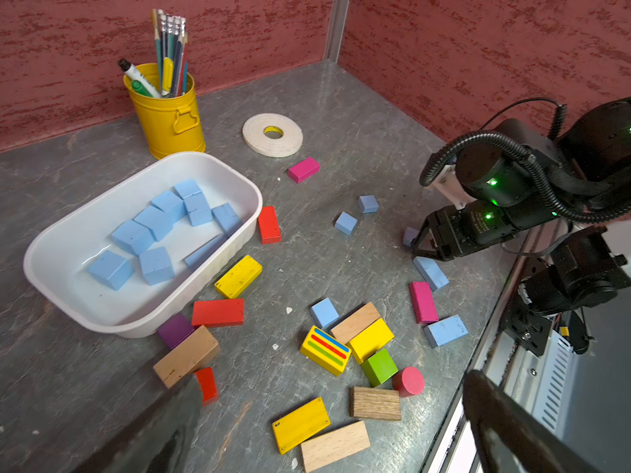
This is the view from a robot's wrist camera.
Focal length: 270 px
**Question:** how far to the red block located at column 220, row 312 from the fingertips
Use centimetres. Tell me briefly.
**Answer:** 28.3 centimeters away.

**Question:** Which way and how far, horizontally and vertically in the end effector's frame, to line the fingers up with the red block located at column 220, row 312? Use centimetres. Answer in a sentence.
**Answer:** Move the gripper 14.1 centimeters to the left and 14.8 centimeters down.

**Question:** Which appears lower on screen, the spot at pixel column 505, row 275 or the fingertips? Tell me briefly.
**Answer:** In the 2D image, the fingertips appear lower than the spot at pixel column 505, row 275.

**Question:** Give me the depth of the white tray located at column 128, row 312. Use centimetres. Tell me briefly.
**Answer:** Roughly 32.4 centimeters.

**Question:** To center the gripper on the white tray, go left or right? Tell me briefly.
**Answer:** Pretty sure it's left.

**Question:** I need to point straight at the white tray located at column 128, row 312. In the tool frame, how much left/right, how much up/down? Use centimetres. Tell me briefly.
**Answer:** You'd move 24.8 centimeters to the left and 13.9 centimeters down.

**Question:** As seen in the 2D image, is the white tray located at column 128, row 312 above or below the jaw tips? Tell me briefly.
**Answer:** In the 2D image, the white tray located at column 128, row 312 is above the jaw tips.

